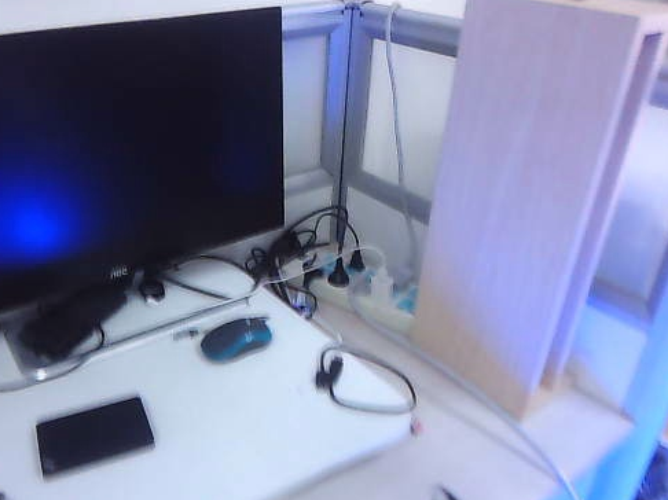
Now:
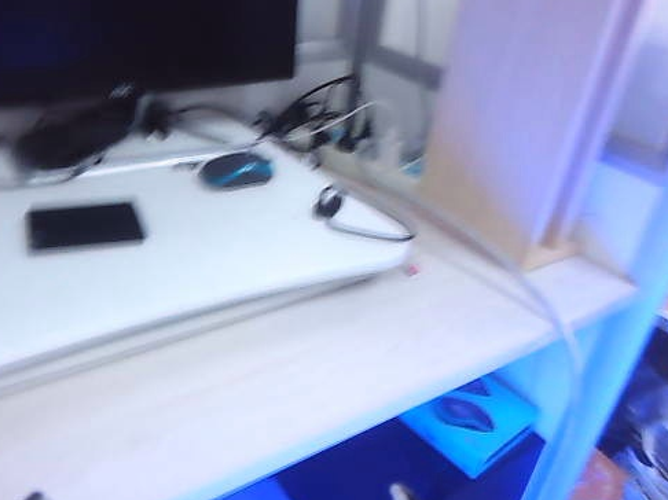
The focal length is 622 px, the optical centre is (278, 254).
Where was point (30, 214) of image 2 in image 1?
[39, 429]
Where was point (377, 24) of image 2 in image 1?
[359, 147]
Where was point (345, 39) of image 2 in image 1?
[329, 168]
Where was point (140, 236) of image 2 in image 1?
[151, 440]
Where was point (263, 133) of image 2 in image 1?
[257, 277]
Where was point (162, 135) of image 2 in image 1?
[161, 291]
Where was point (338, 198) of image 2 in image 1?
[338, 360]
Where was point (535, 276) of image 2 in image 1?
[535, 426]
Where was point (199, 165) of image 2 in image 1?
[200, 334]
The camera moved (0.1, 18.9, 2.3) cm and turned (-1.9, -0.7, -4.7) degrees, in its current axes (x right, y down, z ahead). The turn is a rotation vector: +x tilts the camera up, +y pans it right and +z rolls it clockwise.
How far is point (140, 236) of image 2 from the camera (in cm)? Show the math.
Match in image 1: (151, 440)
Lens distortion: small
With the camera's turn undone = (151, 440) rotated by (1.9, 0.7, 4.7) degrees = (146, 407)
Shift in y = 407 - 236 = 171 px
Pixels from centre = 407 - 254 = 153 px
Depth = (focal length * move down - pixels from centre * move ahead) / shift = (622 * 18.9 - 153 * 2.3) / 171 = (11755.8 - 351.9) / 171 = 11403.9 / 171 = 66.7 cm
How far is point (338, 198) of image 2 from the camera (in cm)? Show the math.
Match in image 1: (338, 360)
Lens distortion: small
With the camera's turn undone = (338, 360) rotated by (1.9, 0.7, 4.7) degrees = (337, 344)
Shift in y = 344 - 198 = 146 px
Pixels from centre = 344 - 254 = 90 px
Depth = (focal length * move down - pixels from centre * move ahead) / shift = (622 * 18.9 - 90 * 2.3) / 146 = (11755.8 - 207) / 146 = 11548.8 / 146 = 79.1 cm
